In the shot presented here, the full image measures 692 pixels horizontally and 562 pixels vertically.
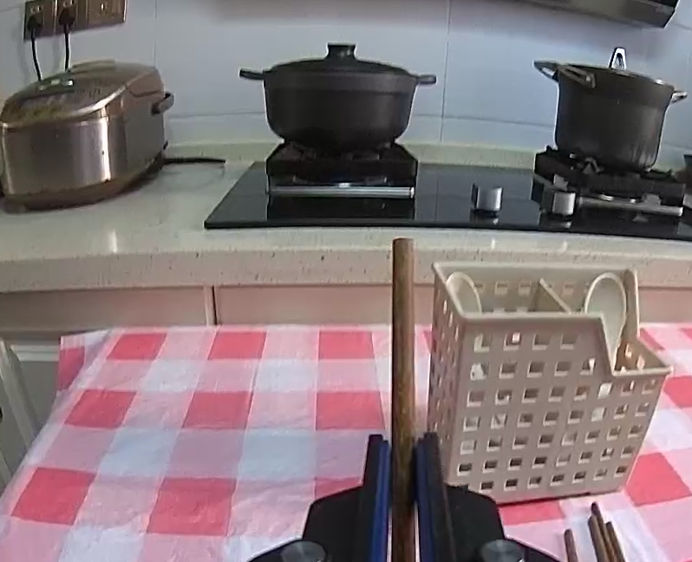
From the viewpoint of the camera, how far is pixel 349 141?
745 mm

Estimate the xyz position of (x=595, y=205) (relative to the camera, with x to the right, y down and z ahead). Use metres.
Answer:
(0.379, -0.122, 0.755)

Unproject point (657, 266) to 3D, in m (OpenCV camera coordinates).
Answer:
(0.366, -0.022, 0.557)

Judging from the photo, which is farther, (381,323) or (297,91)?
(297,91)

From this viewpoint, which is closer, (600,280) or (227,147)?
(600,280)

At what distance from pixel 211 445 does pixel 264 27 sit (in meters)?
0.880

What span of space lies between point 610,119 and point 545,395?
624 millimetres

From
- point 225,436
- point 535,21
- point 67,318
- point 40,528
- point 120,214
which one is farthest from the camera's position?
point 535,21

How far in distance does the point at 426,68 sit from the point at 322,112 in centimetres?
42.8

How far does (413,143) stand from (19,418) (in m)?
0.890

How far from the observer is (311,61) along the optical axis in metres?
0.738

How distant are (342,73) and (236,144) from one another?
1.470 ft

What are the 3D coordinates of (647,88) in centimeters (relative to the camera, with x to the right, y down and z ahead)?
(45.8, -31.0, 70.1)

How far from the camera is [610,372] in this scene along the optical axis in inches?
11.22

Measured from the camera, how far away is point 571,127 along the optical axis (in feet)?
2.615

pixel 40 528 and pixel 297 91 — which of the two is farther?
pixel 297 91

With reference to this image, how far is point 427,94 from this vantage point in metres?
1.059

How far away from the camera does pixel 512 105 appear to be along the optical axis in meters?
1.069

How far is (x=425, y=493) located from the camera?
0.097 metres

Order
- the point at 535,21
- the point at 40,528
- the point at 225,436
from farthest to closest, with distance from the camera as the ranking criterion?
the point at 535,21 > the point at 225,436 > the point at 40,528

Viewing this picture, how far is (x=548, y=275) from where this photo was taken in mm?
347

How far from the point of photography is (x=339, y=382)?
0.481 meters

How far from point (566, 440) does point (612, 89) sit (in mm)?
632
